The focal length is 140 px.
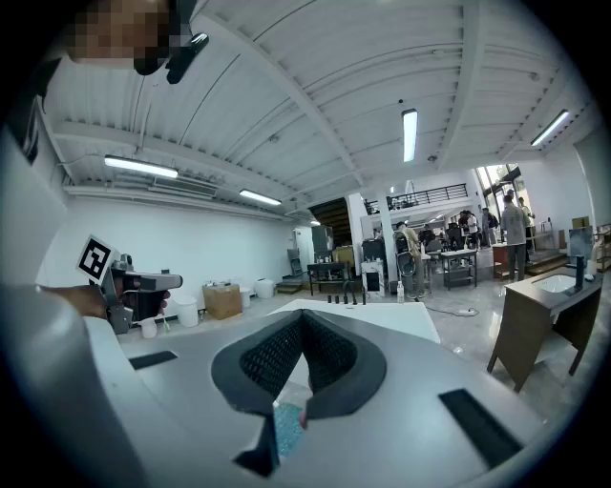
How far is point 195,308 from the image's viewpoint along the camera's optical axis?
6.863 feet

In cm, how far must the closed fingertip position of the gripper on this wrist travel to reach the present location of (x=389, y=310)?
144.2

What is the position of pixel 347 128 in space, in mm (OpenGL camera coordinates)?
(596, 1631, -1733)

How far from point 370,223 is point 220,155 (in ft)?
16.18

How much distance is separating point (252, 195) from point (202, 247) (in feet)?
5.63

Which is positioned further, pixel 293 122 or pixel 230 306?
pixel 230 306

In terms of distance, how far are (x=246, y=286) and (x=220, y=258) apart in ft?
3.60

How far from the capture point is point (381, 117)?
4.889 ft

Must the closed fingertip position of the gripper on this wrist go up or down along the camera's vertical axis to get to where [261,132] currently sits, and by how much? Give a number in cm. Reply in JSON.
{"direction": "up", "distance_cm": 154.3}

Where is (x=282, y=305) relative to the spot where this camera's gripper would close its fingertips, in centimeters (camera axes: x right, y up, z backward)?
(-54.8, -146.8, -299.8)

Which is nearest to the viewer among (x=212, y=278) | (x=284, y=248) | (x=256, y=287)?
(x=212, y=278)

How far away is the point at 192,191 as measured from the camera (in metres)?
2.28

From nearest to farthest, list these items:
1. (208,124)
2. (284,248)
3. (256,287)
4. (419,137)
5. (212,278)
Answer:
(208,124)
(419,137)
(212,278)
(256,287)
(284,248)

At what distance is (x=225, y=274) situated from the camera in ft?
10.96

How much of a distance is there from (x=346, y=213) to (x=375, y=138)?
9.537ft

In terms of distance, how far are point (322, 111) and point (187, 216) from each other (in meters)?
3.37

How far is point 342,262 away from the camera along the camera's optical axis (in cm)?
355.0

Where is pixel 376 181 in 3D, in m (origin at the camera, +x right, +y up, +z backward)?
(1.780, 1.475, -3.256)

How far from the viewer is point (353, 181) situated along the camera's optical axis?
3.51 meters

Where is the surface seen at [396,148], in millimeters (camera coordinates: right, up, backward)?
(1690, 1715, -2139)

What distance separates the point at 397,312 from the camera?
107.5 cm

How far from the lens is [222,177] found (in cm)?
254.0

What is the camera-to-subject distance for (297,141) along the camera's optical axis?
1960 millimetres

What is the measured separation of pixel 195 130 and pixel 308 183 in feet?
8.46

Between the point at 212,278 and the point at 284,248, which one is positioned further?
the point at 284,248

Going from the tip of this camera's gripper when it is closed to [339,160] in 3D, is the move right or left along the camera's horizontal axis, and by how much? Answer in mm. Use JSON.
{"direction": "right", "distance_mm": 656}

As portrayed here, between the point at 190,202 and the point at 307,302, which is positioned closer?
the point at 307,302
